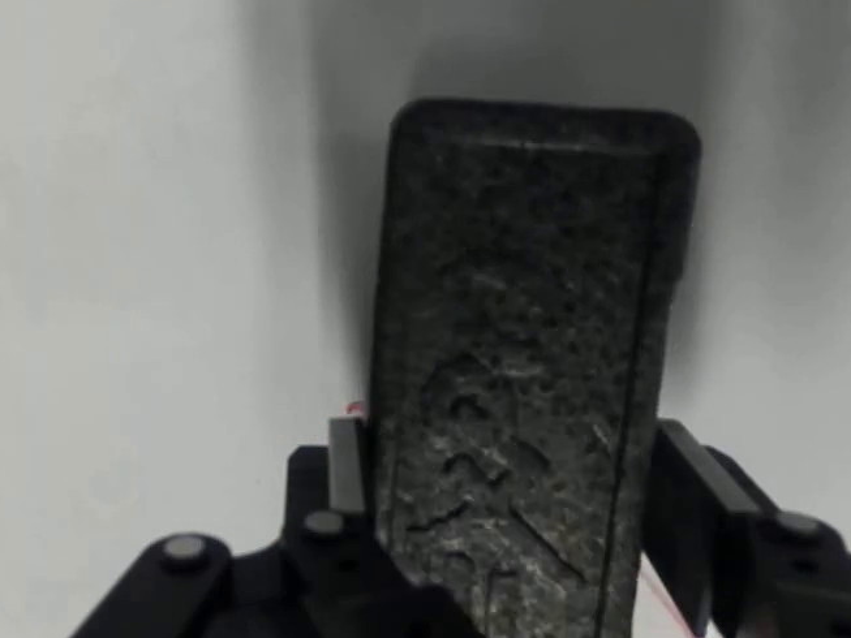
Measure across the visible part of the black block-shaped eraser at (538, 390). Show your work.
Actual size ≈ 4.9 cm
Edge pixels: (369, 372), (656, 404)
Size in the image = √((656 − 369)² + (404 − 372)²) = 289 px
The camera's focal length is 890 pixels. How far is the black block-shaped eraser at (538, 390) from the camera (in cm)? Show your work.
Depth = focal length × actual size / size in the image = 890 × 4.9 / 289 = 15.1 cm
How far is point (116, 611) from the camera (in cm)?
10.7
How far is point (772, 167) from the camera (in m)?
0.18
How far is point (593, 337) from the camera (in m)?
0.15
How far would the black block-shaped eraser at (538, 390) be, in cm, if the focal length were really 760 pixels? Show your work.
Depth = focal length × actual size / size in the image = 760 × 4.9 / 289 = 12.9 cm
